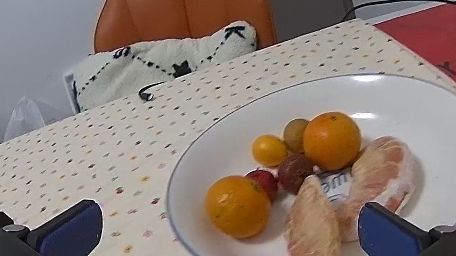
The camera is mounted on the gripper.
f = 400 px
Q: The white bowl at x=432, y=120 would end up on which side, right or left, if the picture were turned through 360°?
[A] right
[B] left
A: [A] right
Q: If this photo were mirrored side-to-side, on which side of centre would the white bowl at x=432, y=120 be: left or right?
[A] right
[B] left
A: [B] left
